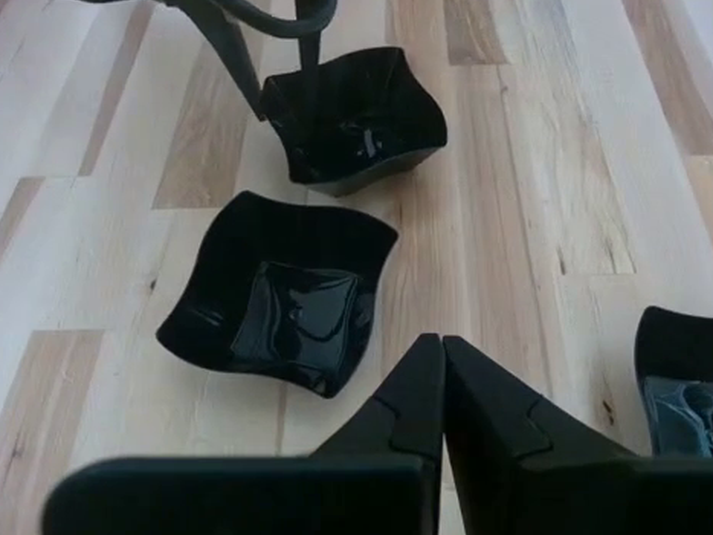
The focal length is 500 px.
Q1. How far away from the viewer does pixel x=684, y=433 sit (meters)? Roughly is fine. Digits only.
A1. 0.19

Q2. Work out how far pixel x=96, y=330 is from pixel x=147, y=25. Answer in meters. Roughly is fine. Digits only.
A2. 0.25

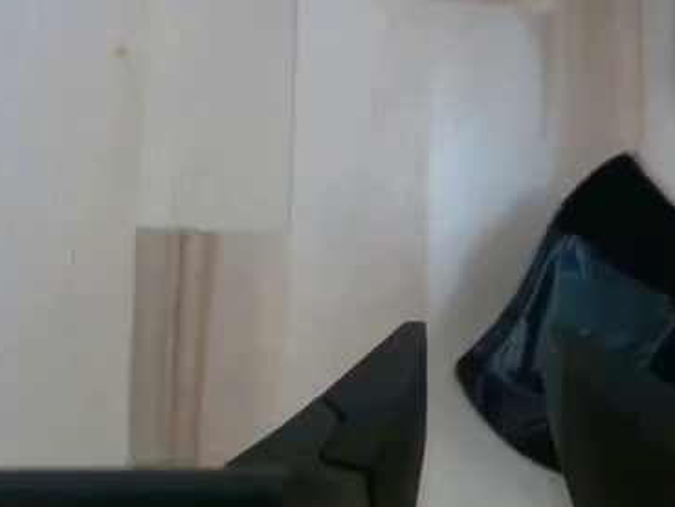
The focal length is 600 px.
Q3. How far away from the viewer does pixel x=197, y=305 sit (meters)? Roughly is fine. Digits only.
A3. 0.19

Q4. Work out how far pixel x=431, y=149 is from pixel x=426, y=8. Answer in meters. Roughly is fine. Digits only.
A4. 0.05

